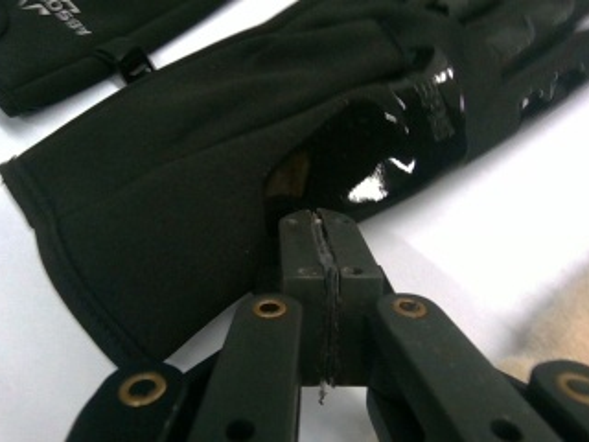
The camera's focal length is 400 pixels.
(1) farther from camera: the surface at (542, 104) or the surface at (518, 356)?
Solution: My answer is the surface at (542, 104).
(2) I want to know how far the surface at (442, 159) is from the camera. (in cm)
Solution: It's roughly 11.0cm from the lens.
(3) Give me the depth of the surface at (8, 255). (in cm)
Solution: I'd estimate 12.2cm.
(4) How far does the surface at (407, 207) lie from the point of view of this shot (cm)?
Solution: Roughly 12.3cm.
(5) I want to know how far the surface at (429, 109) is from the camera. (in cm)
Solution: I'd say 10.9cm.
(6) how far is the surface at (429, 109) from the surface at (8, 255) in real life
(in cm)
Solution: The distance is about 13.4cm.
